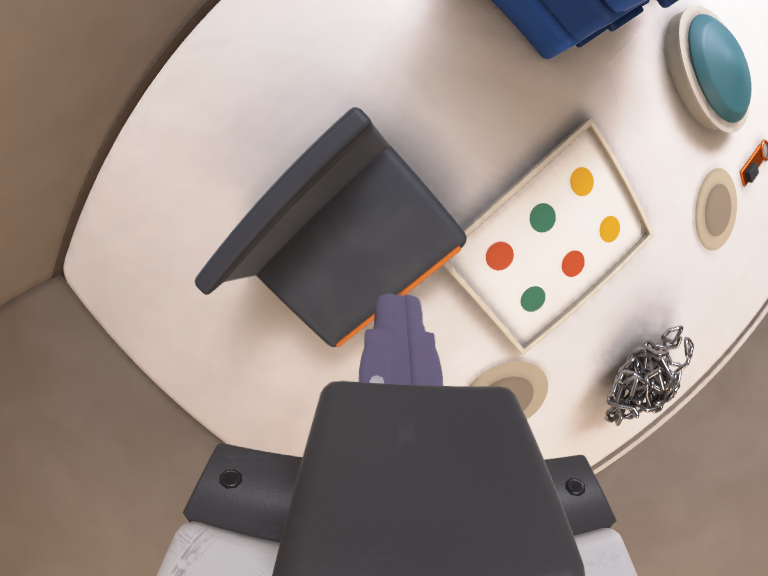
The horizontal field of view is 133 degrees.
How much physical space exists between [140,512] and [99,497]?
18.0cm

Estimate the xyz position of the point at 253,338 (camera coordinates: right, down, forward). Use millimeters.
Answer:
(-143, 55, 340)

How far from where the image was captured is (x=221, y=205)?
0.939ft

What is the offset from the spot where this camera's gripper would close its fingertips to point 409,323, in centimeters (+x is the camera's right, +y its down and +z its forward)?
(0.4, 0.4, -3.3)

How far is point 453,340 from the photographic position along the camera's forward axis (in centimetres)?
33.4

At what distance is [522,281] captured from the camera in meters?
0.30

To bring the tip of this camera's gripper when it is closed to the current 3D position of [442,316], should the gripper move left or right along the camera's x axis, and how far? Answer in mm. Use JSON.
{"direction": "right", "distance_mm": 51}

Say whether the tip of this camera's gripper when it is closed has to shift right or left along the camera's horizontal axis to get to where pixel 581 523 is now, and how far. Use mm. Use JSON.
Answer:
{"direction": "right", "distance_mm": 29}

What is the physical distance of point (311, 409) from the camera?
0.38 meters

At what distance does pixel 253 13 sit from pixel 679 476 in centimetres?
211.2

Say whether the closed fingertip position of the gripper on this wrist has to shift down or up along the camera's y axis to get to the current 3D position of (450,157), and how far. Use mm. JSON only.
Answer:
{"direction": "up", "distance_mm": 124}

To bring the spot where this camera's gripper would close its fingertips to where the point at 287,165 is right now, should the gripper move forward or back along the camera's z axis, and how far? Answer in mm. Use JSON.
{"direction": "forward", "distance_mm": 104}

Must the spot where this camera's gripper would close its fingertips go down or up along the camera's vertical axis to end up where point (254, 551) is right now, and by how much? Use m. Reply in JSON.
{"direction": "down", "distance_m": 0.030}

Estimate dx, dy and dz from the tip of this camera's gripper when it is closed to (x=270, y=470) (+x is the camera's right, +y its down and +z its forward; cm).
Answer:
(-2.9, 2.4, -11.4)

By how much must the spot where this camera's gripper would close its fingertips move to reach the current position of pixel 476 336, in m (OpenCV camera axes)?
(0.089, 0.039, 0.164)

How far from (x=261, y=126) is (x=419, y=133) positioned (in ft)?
0.46

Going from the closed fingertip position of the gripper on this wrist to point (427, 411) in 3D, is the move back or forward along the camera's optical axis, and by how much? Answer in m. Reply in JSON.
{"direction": "back", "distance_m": 0.125}

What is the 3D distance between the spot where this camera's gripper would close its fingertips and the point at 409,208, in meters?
0.10

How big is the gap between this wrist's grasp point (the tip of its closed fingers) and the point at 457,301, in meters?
0.16

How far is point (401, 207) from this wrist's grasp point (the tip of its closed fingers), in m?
0.10
